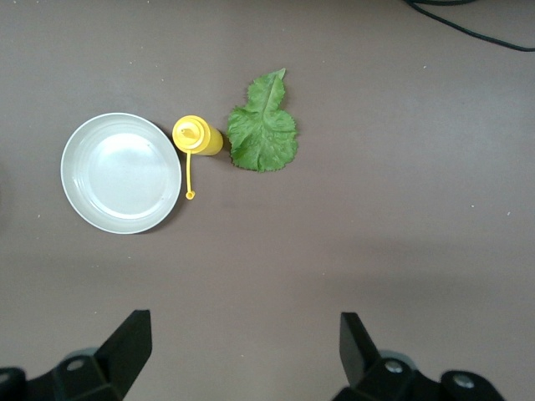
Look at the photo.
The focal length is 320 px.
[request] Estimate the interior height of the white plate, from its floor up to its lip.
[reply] 0.02 metres.
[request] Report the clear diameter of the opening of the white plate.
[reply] 0.19 metres.
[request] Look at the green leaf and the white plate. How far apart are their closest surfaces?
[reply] 0.09 metres.
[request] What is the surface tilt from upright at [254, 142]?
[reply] 84 deg.
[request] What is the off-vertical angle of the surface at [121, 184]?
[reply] 89 deg.
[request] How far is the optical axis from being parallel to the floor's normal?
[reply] 7 deg.
